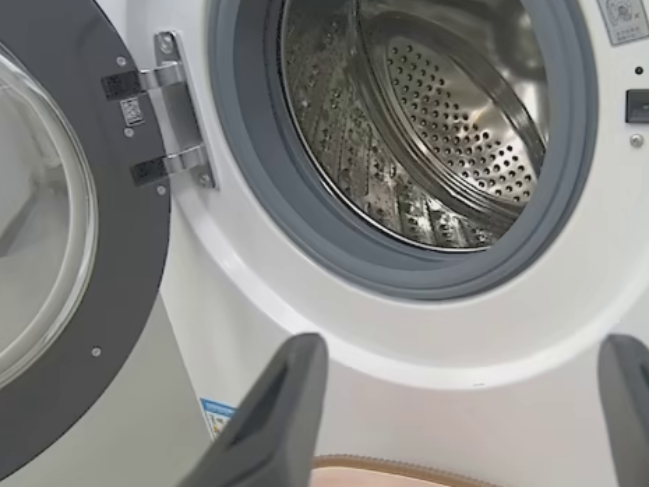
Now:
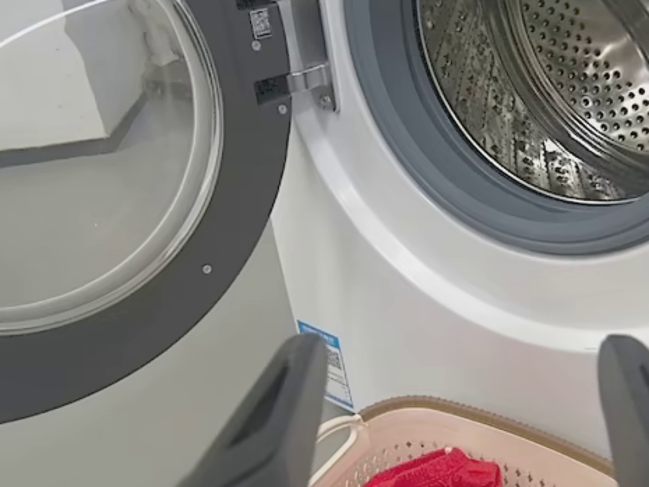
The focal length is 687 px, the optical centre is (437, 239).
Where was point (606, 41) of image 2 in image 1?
[472, 106]
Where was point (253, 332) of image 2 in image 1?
[159, 424]
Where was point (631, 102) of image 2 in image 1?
[502, 159]
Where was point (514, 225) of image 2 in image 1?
[397, 277]
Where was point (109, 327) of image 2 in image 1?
out of view
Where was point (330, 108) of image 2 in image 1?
[209, 185]
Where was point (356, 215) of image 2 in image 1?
[246, 288]
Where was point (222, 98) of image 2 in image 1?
[95, 182]
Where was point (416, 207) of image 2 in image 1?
[303, 273]
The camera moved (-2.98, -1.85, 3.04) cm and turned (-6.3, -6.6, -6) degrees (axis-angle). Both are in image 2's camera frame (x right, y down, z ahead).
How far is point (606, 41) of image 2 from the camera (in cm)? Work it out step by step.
In image 1: (472, 106)
Lens distortion: small
Corrected for the turn = (472, 106) rotated by (6.3, 6.6, 6) degrees = (573, 32)
Shift in x = 573 - 606 = -33 px
Pixels from centre = 573 - 437 = 136 px
Depth = (focal length · move right - pixels from centre · move ahead) / shift = (687 · (-2.98) - 136 · 3.04) / (-33) = (-2047.26 - 413.44) / (-33) = -2460.7 / (-33) = 74.6 cm
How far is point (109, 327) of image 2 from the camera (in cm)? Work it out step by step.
In image 1: out of view, so can't triangulate
Depth ≈ 50.5 cm
